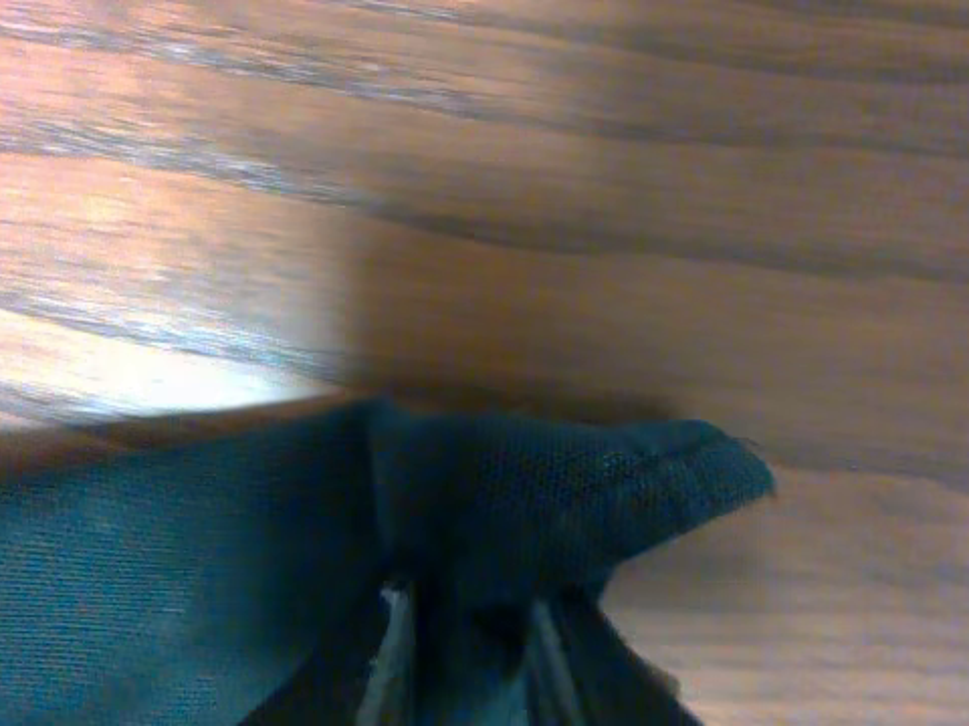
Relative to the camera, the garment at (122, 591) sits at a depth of 97 mm.
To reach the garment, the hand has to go left.
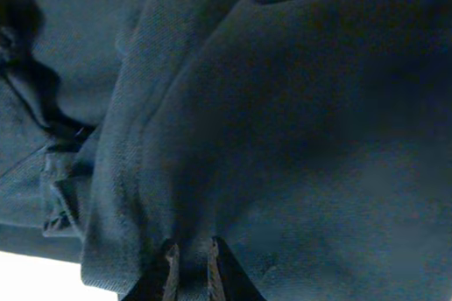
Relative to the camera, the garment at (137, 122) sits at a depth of 107 mm.
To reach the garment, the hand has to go left.
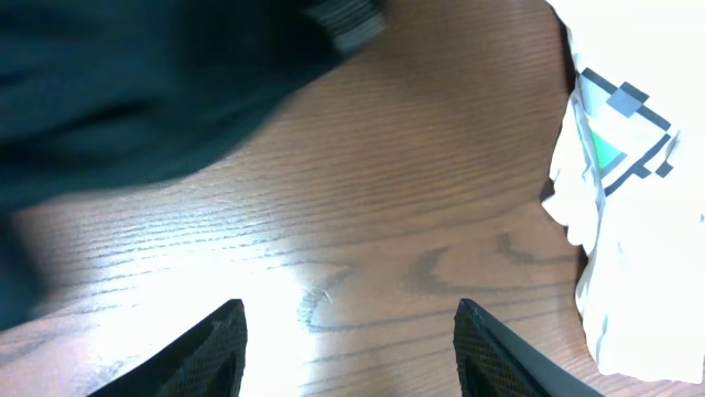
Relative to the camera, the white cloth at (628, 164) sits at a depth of 258 mm.
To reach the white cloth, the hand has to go right.
